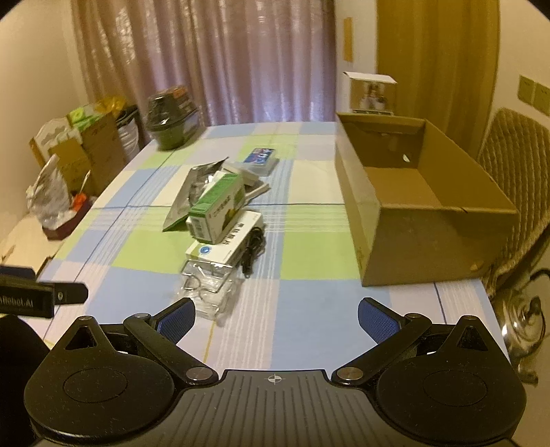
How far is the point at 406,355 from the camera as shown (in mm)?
66

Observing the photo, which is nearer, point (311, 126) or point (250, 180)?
point (250, 180)

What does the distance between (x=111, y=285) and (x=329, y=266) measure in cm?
33.8

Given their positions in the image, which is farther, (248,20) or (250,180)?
(248,20)

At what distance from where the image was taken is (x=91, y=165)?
103.8 cm

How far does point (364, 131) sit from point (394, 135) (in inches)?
2.69

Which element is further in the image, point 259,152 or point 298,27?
point 298,27

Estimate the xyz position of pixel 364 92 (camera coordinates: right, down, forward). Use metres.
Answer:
(0.234, -0.379, 0.563)

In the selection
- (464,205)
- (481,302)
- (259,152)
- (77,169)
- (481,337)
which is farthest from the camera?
(77,169)

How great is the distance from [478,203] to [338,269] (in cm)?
25.3

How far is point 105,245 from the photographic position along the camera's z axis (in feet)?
1.375

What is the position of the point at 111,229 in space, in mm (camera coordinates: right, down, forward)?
(-335, -18, 456)

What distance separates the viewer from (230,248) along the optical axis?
0.356 m

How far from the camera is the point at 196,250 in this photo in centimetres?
35.9

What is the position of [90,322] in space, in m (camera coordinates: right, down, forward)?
(-0.064, 0.030, 0.070)

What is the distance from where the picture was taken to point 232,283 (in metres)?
0.343

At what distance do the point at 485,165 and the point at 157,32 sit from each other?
1853 millimetres

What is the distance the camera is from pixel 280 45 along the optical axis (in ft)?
4.030

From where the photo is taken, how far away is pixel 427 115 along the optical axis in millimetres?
705

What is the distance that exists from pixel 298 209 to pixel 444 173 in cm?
30.0

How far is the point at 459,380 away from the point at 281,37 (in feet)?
5.499

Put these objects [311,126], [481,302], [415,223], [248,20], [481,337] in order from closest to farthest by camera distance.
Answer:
[481,337]
[415,223]
[481,302]
[311,126]
[248,20]

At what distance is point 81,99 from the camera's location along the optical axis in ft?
4.547
